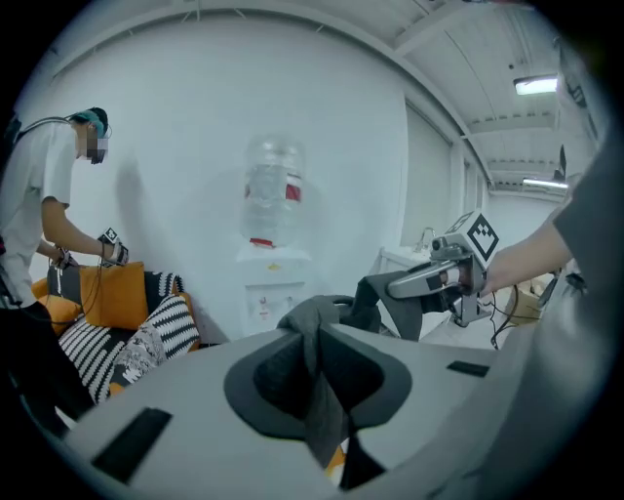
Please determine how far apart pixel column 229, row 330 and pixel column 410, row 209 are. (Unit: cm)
195.5

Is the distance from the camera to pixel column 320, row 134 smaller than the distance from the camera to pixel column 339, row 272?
yes

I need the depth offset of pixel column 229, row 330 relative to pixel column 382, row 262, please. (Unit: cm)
-28.3

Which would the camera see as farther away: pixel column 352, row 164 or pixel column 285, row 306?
pixel column 352, row 164

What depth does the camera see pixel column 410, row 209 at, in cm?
135.3

